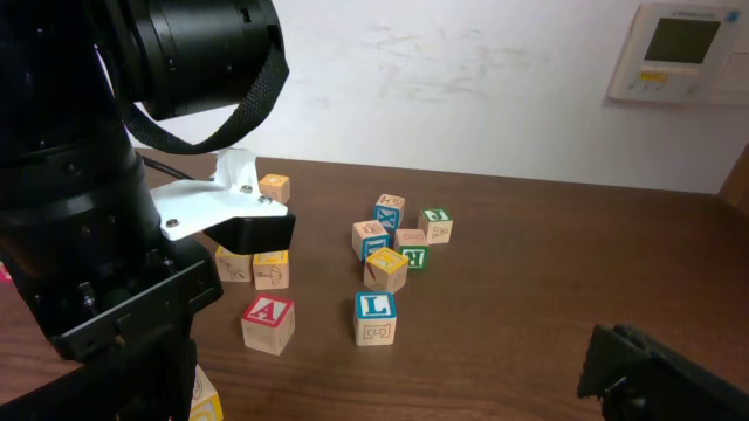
With a reach of 400 millimetres from the fingertips, would the gripper be able to touch the wooden cube at pixel (386,264) without moving the arm?
Answer: yep
I'm trying to figure out the layout here. Is the block at pixel (269,315) on the left or the right of the wooden cube at pixel (386,264) in the photo?
Answer: left
